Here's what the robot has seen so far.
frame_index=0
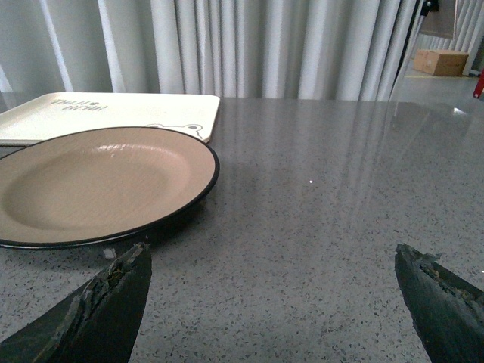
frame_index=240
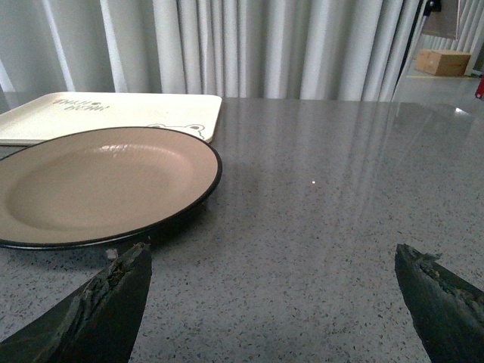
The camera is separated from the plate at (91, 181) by 32.1 centimeters.
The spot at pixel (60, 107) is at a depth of 62.3 centimeters.
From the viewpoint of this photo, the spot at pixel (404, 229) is 29.5 centimeters away.
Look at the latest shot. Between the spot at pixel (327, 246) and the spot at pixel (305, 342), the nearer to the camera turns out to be the spot at pixel (305, 342).
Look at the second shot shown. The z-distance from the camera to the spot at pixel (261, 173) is 39.1 centimeters.
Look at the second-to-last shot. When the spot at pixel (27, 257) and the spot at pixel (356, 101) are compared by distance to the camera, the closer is the spot at pixel (27, 257).
